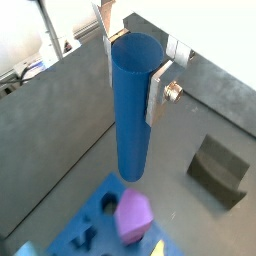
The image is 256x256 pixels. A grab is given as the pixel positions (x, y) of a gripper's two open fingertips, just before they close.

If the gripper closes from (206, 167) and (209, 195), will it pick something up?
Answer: Yes

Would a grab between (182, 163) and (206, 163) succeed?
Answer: Yes

